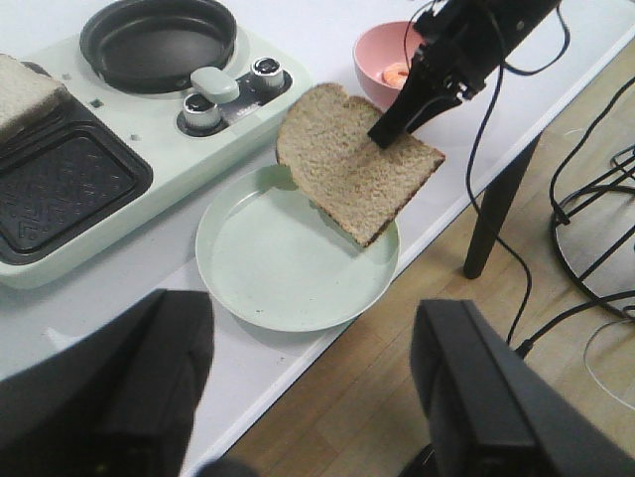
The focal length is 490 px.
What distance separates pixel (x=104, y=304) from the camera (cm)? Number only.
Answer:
42.1
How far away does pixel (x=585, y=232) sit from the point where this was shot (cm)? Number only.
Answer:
144.6
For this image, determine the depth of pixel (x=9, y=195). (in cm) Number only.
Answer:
42.1
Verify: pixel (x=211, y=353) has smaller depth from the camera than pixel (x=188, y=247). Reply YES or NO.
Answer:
YES
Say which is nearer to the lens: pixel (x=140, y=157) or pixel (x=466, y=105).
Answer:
pixel (x=140, y=157)
